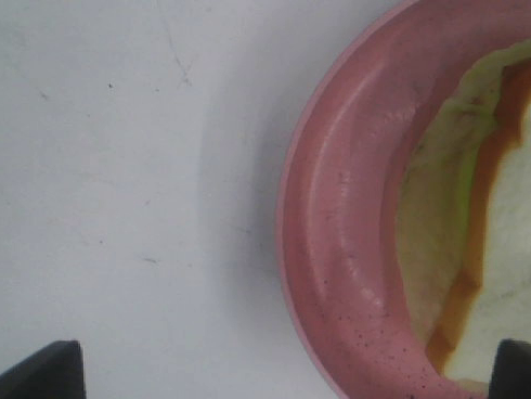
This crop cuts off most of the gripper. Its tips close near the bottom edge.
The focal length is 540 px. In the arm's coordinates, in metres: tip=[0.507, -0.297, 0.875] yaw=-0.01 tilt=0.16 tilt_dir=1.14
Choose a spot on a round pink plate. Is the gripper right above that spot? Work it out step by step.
Round pink plate: pixel (372, 107)
Spot straight below the gripper: (264, 248)
Error right in the picture ≈ 0.046 m
Error up in the picture ≈ 0.062 m
Picture right, in the arm's axes = (cos(yaw), sin(yaw)) = (cos(-0.01), sin(-0.01)) = (1.000, -0.010)
Picture up, in the arm's axes = (-sin(yaw), cos(yaw)) = (0.010, 1.000)
Move = error right * picture right + error up * picture up = 0.046 * (1.000, -0.010) + 0.062 * (0.010, 1.000) = (0.047, 0.062) m
Target = tip + move = (0.507, -0.297) + (0.047, 0.062) = (0.554, -0.235) m
Distance to move = sqrt(0.047^2 + 0.062^2) = 0.078 m
Lined up (within 0.02 m)? 0.078 >= 0.02, so no
